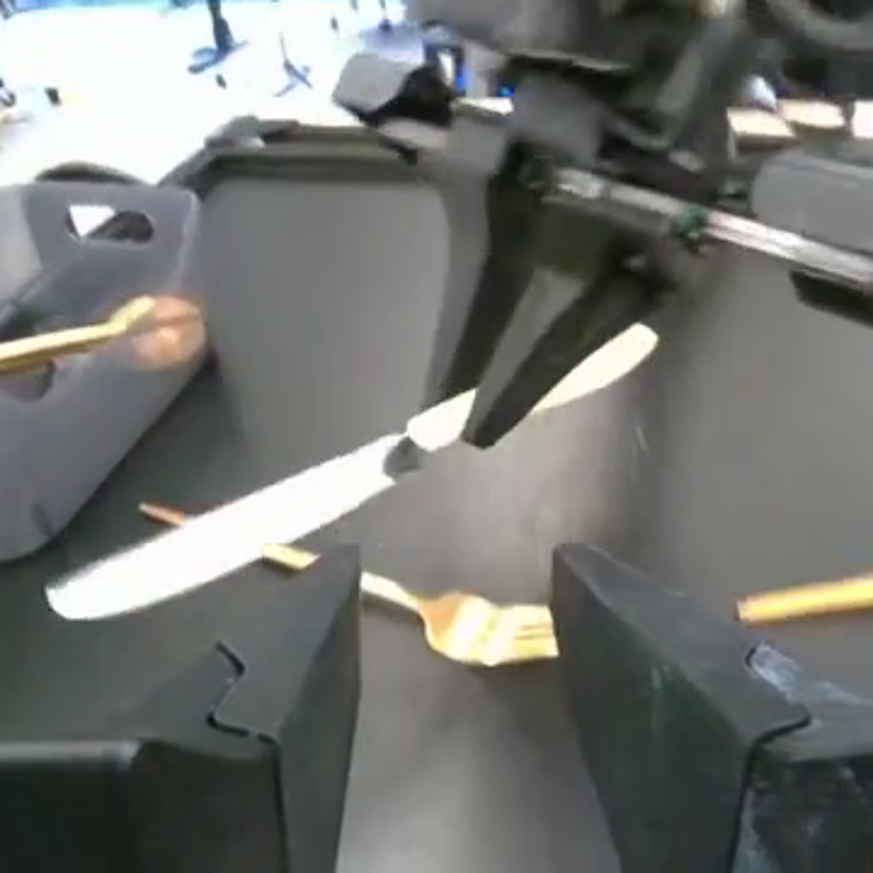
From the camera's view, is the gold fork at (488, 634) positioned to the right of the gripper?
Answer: yes
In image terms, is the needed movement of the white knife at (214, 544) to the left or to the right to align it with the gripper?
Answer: right
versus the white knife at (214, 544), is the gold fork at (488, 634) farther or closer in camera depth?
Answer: farther
